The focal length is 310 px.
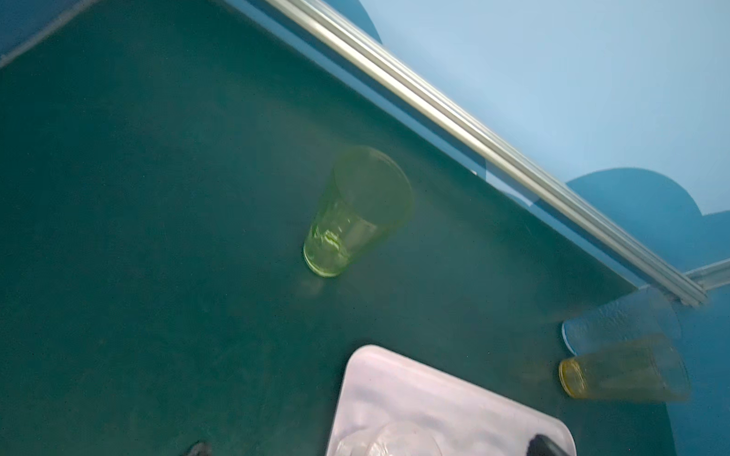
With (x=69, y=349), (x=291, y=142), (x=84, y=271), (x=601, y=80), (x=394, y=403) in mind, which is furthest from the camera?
(x=601, y=80)

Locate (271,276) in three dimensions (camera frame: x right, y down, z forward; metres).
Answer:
(-0.105, 0.053, 0.346)

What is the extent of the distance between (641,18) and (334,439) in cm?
60.8

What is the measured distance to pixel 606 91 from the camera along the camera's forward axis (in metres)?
0.490

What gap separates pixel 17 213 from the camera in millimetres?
276

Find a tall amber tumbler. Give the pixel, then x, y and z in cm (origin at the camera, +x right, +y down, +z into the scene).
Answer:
(623, 373), at (35.7, 18.9, 40.4)

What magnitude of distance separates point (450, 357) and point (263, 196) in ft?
1.033

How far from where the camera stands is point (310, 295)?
35.7 cm

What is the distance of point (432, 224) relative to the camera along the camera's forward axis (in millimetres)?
501

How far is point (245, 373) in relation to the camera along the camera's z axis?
293 mm

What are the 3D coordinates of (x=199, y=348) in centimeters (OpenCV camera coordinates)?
(-15.7, 10.8, 28.6)

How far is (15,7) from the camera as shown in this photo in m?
0.343

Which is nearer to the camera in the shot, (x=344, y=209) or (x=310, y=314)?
(x=344, y=209)

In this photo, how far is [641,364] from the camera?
0.391m

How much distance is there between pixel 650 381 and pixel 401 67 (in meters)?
0.533

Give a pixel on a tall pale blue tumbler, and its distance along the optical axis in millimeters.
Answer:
[623,323], 447 millimeters

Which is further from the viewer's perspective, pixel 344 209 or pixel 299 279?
pixel 299 279

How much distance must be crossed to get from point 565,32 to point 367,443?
0.558 metres

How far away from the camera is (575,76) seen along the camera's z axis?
19.14 inches
